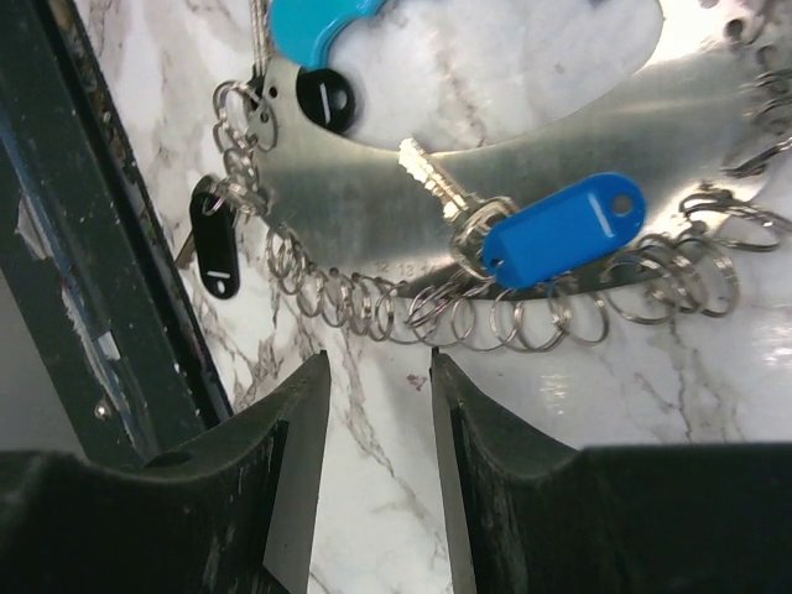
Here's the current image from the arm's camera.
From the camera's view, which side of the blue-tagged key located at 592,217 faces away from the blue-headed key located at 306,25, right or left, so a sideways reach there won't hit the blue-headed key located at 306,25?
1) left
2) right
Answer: 2
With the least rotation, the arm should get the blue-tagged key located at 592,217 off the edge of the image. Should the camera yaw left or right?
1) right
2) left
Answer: 2
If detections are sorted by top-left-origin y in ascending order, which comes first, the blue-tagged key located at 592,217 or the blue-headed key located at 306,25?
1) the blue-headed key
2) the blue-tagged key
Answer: 1
